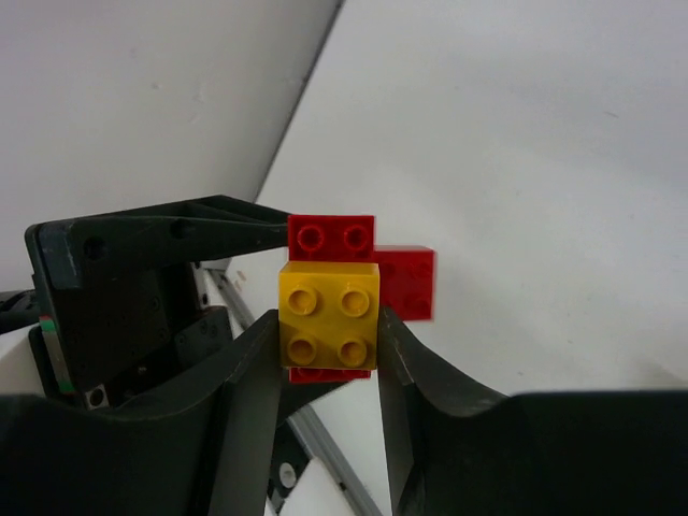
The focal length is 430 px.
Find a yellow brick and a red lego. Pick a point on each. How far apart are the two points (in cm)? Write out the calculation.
Yellow brick: pixel (328, 300), depth ≈ 13.1 cm
Red lego: pixel (318, 237), depth ≈ 14.6 cm
Offset in the image plane ≈ 2.1 cm
Depth offset = 14.6 - 13.1 = 1.5 cm
Distance = sqrt(offset in the image plane^2 + depth offset^2) = sqrt(2.1^2 + 1.5^2) = 2.6 cm
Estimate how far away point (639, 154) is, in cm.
30.6
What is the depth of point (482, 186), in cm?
39.3
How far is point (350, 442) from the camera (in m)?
0.475
